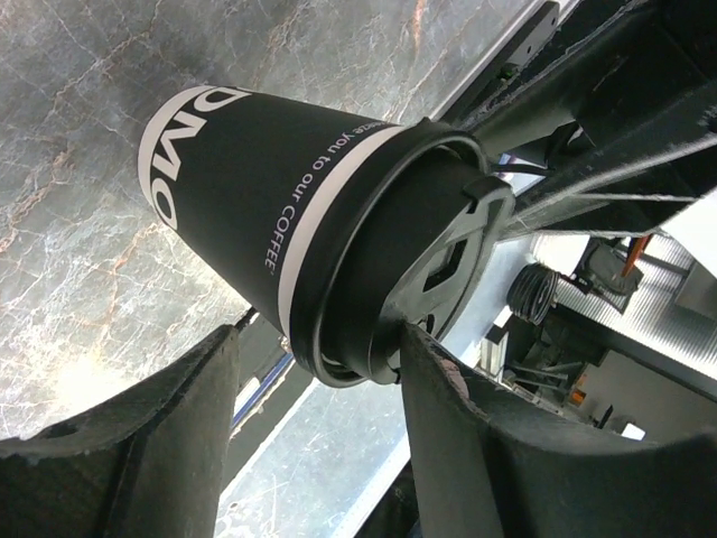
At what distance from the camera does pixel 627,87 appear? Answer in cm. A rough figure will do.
20 cm
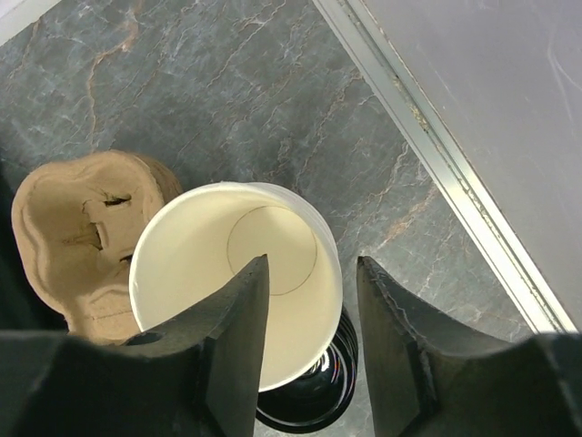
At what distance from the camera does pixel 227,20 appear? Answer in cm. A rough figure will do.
33 cm
